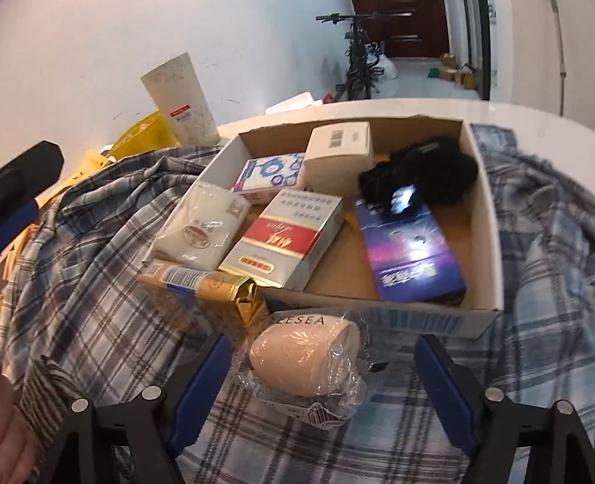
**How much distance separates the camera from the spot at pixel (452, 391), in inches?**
Roughly 2.6 inches.

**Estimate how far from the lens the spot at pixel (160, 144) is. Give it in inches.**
Looks like 16.2 inches.

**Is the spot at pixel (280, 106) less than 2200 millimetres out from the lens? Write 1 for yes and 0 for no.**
1

